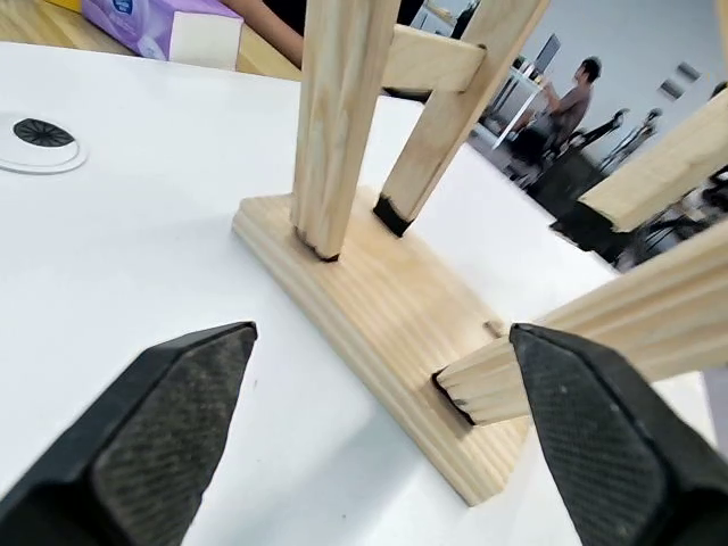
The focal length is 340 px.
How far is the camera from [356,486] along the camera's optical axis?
188mm

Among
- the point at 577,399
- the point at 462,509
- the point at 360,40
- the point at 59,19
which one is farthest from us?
the point at 59,19

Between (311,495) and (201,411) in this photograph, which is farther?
(311,495)

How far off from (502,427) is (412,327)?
8.8 centimetres

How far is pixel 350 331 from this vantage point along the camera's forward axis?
0.222 meters

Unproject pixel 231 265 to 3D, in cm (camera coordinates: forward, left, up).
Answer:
(24.5, 10.3, 2.5)

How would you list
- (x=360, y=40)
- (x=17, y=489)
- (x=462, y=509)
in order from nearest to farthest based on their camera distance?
(x=17, y=489), (x=360, y=40), (x=462, y=509)

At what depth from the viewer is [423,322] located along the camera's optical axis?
0.259m

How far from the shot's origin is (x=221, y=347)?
80mm

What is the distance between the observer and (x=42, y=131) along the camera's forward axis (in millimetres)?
240

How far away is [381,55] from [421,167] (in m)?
0.130

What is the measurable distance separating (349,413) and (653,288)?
16.4cm

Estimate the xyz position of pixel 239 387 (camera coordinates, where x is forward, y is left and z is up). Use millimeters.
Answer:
(91, 36, -23)

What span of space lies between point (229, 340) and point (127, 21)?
0.469 meters

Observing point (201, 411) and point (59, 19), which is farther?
point (59, 19)

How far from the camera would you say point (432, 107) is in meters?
0.263

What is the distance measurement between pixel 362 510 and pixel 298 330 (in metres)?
0.114

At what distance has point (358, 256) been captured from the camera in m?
0.271

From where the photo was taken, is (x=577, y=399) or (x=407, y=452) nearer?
(x=577, y=399)

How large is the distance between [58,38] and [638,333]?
1.817 feet

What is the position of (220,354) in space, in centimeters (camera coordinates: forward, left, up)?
(7.9, 3.6, -1.2)

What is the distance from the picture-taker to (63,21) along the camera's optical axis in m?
0.364

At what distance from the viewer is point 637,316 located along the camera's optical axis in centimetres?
12.4
